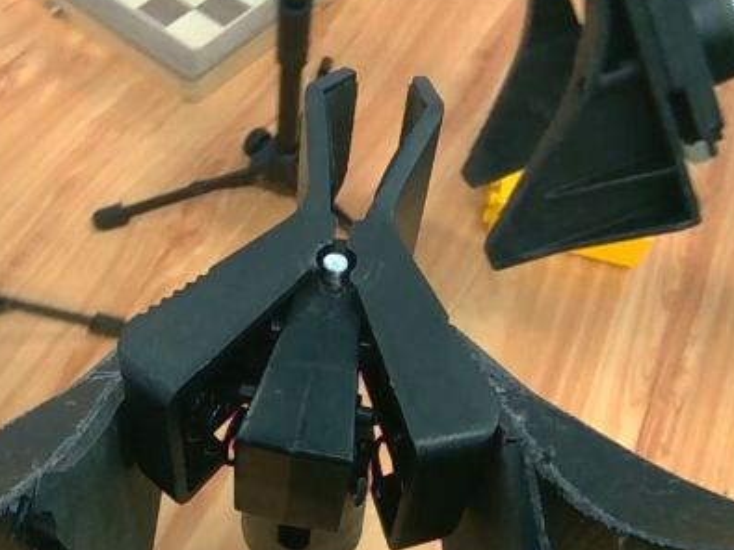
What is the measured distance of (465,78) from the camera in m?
0.61

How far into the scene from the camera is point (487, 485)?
8.0cm

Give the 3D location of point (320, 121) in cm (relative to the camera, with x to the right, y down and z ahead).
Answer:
(-0.8, -2.4, 12.6)

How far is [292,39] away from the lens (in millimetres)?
416

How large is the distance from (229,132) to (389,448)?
1.610 ft

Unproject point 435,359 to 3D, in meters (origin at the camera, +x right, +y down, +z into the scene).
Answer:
(0.008, 0.010, 0.098)

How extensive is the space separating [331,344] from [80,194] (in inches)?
17.94

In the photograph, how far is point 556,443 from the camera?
8.7cm

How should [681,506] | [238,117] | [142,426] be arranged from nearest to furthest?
[681,506]
[142,426]
[238,117]

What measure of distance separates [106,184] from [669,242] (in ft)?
1.23

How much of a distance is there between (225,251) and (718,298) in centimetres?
31.5

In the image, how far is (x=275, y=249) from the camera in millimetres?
109

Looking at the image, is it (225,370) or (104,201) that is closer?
(225,370)

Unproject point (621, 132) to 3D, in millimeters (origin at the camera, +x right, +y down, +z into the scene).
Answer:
(92, -52, 298)

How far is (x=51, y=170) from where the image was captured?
1.706 feet

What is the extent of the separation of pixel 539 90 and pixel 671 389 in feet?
0.68

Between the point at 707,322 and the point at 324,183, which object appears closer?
the point at 324,183

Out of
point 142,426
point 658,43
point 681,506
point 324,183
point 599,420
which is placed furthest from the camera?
point 599,420

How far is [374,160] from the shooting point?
1.827ft

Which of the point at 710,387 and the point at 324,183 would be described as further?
the point at 710,387

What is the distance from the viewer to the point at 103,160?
0.53m

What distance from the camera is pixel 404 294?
0.11 m

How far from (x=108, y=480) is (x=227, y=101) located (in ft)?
1.68
